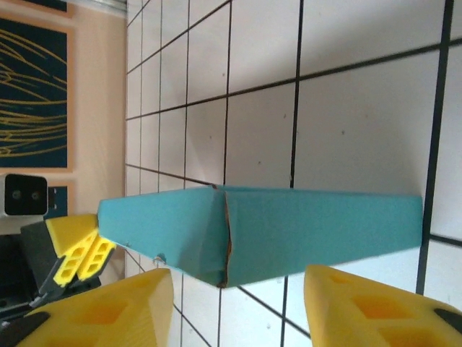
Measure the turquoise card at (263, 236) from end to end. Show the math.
Actual size ~ 21.1 cm
Edge pixels: (102, 236), (421, 236)
Size in pixels = 421 - 102 = 319 px
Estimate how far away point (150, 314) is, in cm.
7.3
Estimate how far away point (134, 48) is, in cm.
58.1
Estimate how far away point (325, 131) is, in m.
0.21
